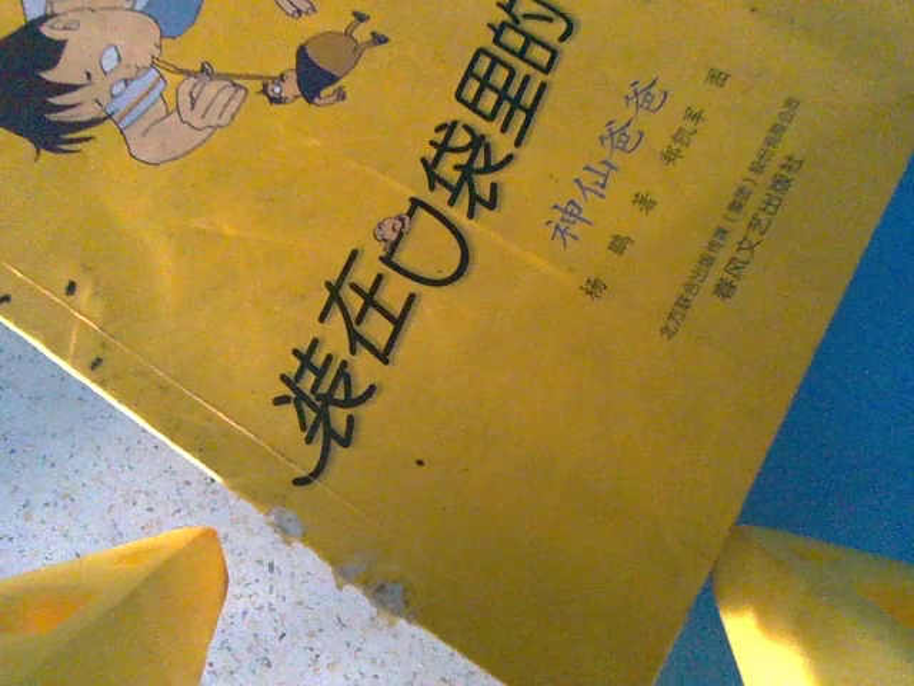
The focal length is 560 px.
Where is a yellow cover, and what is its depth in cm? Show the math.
Position in the image: (547, 239)
Edges: (39, 343), (816, 343)
Apparent span = 816 - 39 = 777 px
True span: about 12.1 cm
Depth = focal length * true span / apparent span = 560 * 12.1 / 777 = 8.7 cm
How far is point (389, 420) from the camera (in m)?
0.08
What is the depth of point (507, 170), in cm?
9.2
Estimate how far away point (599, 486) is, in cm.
7.6
